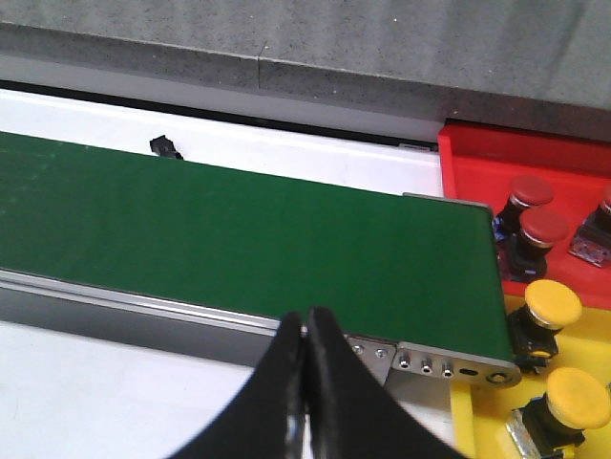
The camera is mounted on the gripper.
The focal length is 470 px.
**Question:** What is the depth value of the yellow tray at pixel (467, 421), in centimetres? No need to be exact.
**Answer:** 32

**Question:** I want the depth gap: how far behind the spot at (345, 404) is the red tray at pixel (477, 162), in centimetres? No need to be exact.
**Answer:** 50

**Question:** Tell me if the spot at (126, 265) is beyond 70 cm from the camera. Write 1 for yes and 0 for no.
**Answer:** 0

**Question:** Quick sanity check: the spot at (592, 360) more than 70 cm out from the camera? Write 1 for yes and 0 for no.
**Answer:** 0

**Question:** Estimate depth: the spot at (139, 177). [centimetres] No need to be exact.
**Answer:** 41

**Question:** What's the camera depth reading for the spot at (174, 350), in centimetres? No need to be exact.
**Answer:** 37

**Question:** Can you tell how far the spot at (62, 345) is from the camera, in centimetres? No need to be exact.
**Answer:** 37

